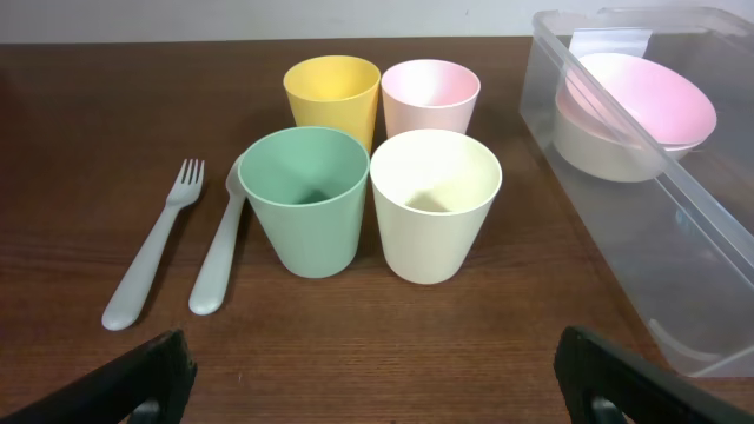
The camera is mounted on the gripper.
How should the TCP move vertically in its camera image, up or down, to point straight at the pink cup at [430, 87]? up
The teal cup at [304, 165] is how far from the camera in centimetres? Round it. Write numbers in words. twenty-seven centimetres
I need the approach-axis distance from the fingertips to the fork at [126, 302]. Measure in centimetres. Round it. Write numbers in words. thirteen centimetres
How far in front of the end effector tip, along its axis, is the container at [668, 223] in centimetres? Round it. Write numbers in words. twelve centimetres
